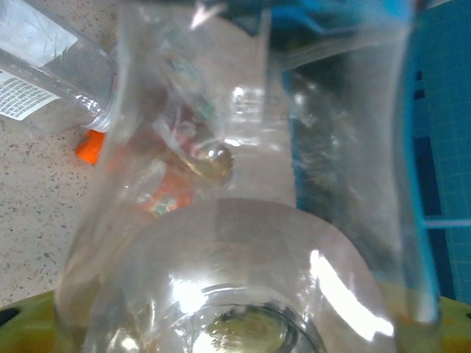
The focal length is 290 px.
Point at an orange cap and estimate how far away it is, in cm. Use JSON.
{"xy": [89, 147], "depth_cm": 25.1}
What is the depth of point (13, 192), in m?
0.222
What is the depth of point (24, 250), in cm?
22.4
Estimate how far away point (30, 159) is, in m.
0.236
